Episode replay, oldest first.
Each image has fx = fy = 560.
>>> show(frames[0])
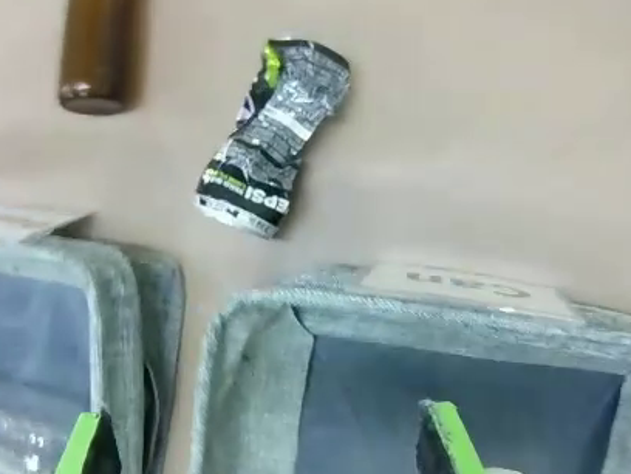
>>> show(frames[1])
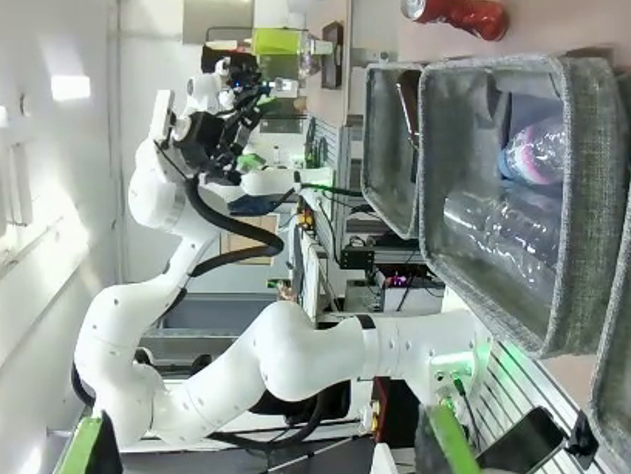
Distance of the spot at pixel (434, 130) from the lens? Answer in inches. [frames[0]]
The spot at pixel (434, 130) sits about 13.8 inches away.
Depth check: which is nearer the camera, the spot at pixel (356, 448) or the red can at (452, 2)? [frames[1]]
The red can at (452, 2) sits closer.
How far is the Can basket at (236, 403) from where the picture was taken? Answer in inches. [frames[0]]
Somewhere near 13.4 inches.
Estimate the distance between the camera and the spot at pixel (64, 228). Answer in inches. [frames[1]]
161.1 inches.
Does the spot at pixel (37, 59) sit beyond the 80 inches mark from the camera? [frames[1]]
yes
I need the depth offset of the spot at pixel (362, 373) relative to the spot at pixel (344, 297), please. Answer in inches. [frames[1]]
About -64.8 inches.
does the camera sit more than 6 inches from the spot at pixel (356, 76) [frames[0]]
yes
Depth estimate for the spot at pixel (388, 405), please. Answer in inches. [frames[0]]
13.4 inches, roughly.
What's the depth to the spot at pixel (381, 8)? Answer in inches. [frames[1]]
91.4 inches, roughly.
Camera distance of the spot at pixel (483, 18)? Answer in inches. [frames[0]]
It's 13.7 inches away.
